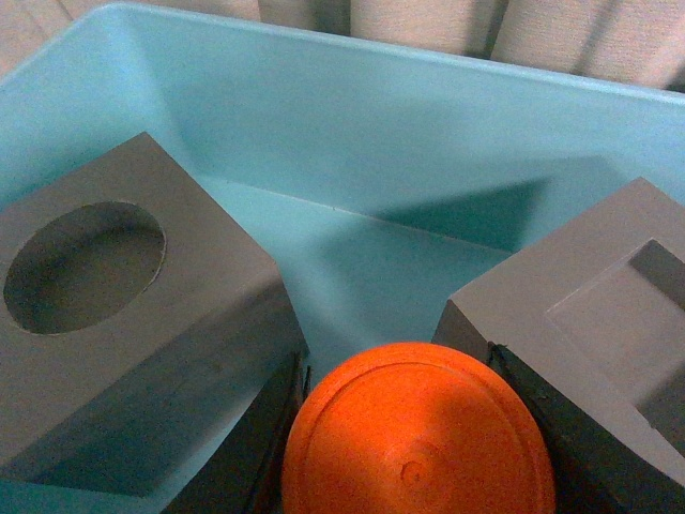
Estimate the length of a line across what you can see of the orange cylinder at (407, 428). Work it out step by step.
Physical size ≈ 4.4 cm
Edge pixels: (291, 428), (538, 428)
Size in pixels = 538 − 291 = 247 px
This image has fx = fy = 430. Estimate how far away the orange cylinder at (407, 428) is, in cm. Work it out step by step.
Depth = focal length × physical size ÷ size in pixels = 430 × 4.4 ÷ 247 = 7.7 cm
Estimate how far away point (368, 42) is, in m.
0.181
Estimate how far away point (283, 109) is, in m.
0.223
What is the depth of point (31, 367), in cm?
12.6
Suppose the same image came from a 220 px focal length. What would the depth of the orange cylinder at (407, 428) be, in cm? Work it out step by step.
Depth = focal length × physical size ÷ size in pixels = 220 × 4.4 ÷ 247 = 3.9 cm
